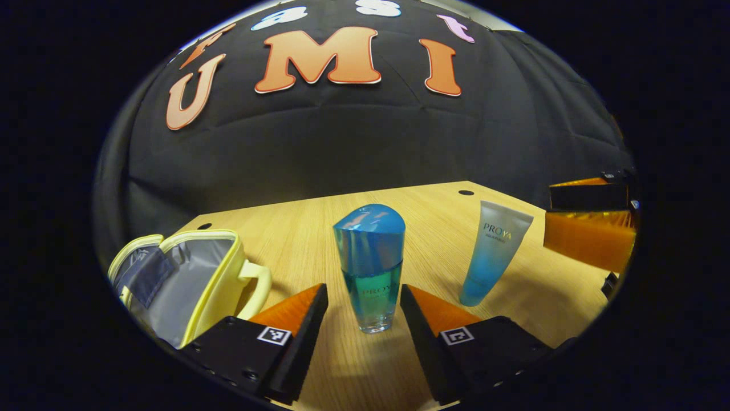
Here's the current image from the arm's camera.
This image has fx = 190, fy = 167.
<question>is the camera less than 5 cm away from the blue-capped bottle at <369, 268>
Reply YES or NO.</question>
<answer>NO</answer>
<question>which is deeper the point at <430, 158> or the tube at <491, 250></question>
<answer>point at <430, 158></answer>
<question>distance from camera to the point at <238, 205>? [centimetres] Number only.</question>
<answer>54.3</answer>
